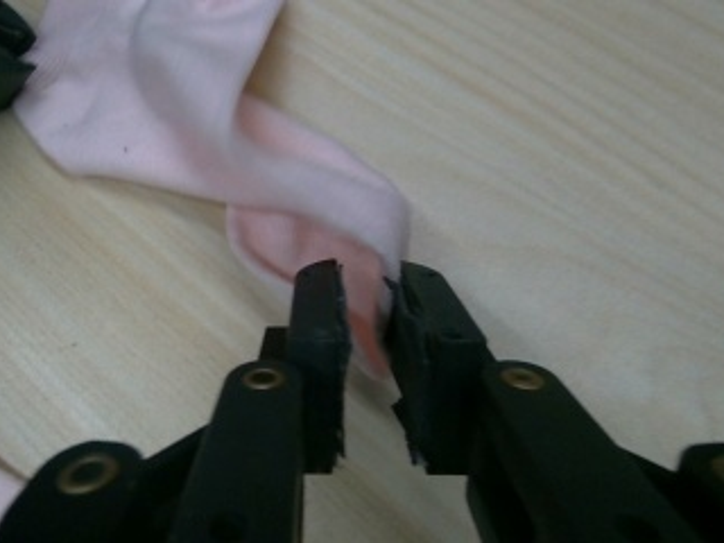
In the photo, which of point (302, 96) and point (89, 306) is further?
point (302, 96)

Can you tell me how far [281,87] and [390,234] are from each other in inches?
2.73

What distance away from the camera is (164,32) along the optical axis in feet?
0.422

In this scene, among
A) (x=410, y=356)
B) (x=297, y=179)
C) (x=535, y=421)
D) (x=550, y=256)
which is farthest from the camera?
(x=550, y=256)

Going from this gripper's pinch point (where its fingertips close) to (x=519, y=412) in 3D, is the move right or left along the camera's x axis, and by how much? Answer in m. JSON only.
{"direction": "right", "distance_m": 0.020}

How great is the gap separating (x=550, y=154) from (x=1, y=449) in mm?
165

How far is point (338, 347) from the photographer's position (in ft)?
0.243

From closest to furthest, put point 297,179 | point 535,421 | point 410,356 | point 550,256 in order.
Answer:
point 535,421, point 410,356, point 297,179, point 550,256

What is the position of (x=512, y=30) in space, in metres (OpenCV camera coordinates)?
(0.046, -0.075, 0.156)

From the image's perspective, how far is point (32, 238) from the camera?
0.130 m

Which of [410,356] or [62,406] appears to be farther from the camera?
[62,406]

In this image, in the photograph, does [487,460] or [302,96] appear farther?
[302,96]

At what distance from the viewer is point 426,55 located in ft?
0.501

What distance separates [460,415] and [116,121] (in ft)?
0.381

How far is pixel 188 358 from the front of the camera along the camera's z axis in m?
0.123

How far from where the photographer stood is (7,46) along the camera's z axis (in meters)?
0.137

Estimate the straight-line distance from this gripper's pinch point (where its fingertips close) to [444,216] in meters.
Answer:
0.040

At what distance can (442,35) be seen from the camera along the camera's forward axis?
155 millimetres

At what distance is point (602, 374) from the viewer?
12.6cm

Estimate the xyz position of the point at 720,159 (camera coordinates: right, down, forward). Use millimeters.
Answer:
(100, -31, 145)

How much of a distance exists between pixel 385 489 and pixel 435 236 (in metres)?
0.065

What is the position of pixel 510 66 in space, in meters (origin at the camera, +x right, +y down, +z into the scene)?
(0.045, -0.062, 0.152)

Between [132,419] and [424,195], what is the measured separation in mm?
96

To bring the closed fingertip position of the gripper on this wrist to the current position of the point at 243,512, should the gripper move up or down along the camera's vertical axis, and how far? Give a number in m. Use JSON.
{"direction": "down", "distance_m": 0.017}

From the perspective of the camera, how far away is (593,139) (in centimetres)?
14.6

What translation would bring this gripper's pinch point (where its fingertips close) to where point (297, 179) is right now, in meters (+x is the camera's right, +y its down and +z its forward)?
(-0.015, -0.028, 0.000)

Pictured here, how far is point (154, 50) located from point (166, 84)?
0.036 ft
